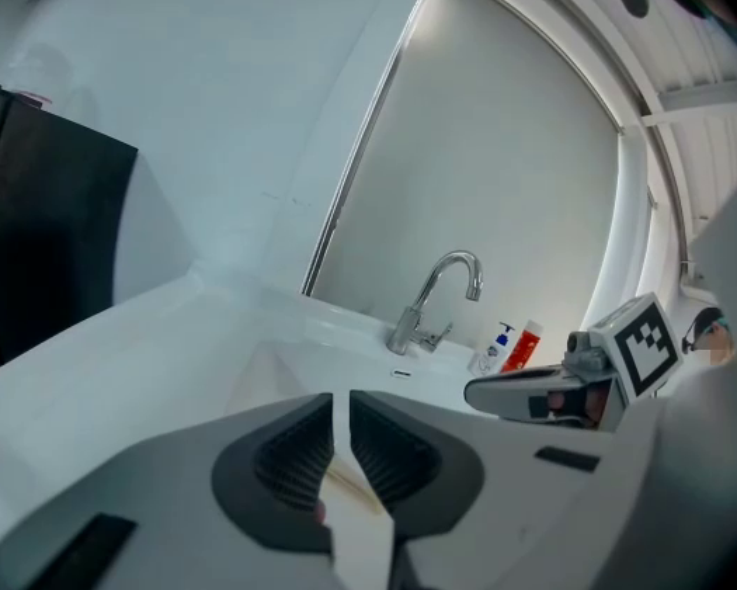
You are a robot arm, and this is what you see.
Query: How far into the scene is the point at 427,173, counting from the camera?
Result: 60.9 centimeters
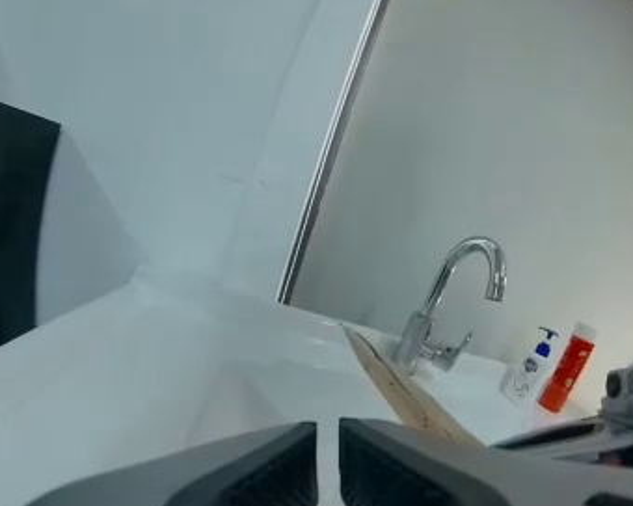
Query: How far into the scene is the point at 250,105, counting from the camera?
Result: 46.1 centimeters
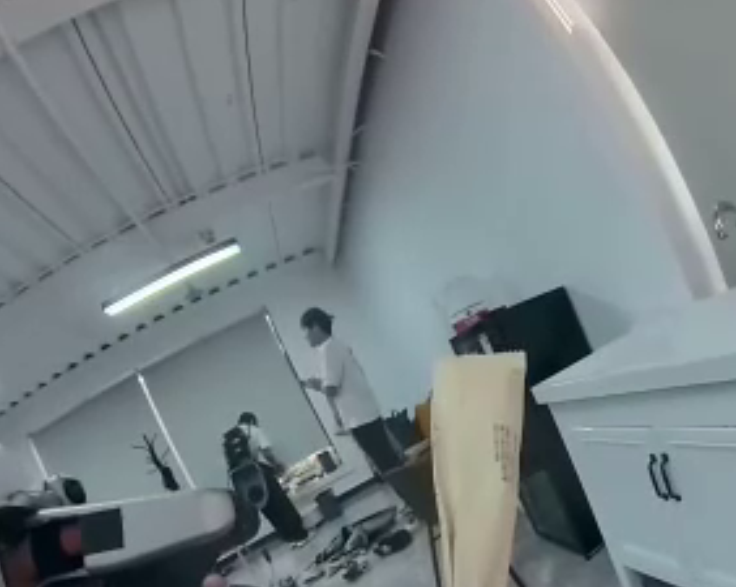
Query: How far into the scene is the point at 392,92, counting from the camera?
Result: 237.8 centimeters
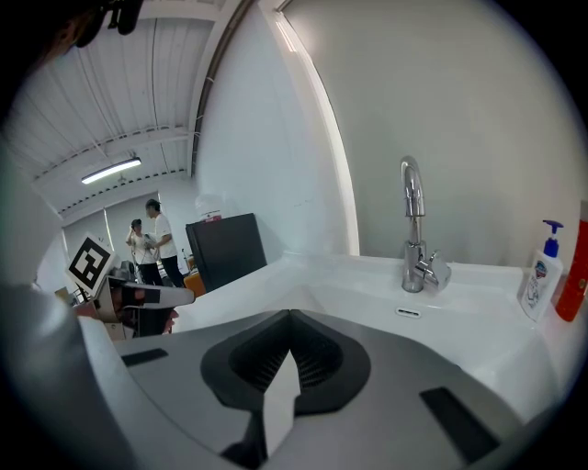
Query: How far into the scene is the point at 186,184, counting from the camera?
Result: 279.1 centimeters
